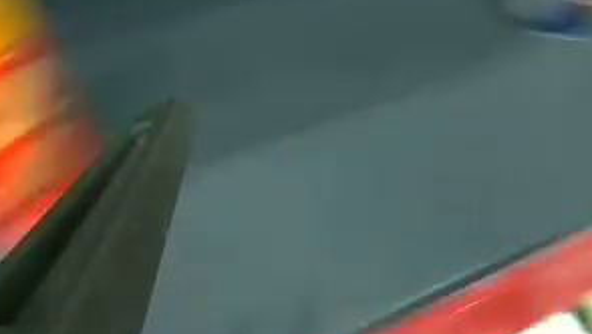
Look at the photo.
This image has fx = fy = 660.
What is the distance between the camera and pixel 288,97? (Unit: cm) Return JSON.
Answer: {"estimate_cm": 43.9}
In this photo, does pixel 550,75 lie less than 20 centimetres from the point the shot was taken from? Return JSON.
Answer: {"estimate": false}
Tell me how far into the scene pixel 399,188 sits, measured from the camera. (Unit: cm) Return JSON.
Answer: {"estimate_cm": 37.9}
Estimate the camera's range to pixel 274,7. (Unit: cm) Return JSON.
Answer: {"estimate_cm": 50.4}
